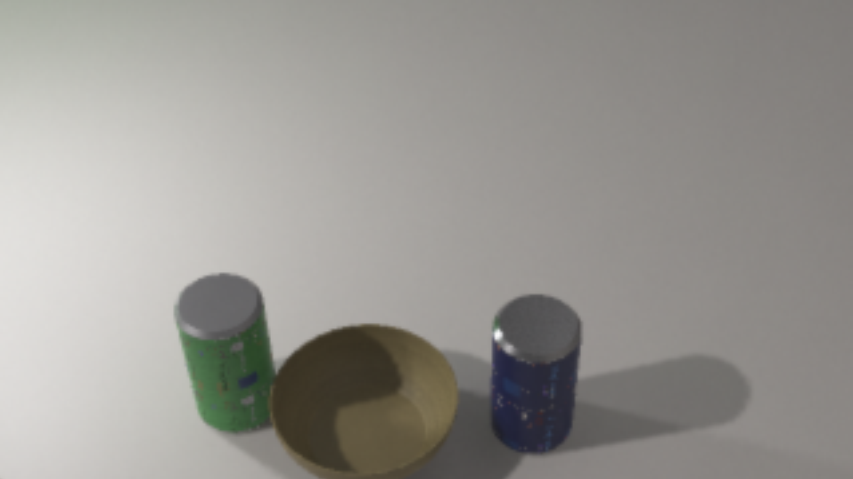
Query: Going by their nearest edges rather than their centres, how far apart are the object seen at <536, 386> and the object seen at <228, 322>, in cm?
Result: 17.2
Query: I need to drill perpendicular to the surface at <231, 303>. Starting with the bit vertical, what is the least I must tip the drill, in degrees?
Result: 0
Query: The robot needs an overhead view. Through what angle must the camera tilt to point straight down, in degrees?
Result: 44
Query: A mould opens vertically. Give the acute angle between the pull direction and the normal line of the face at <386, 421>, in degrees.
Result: 0
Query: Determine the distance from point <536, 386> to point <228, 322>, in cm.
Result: 23.0
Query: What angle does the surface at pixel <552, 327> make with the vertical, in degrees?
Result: 90
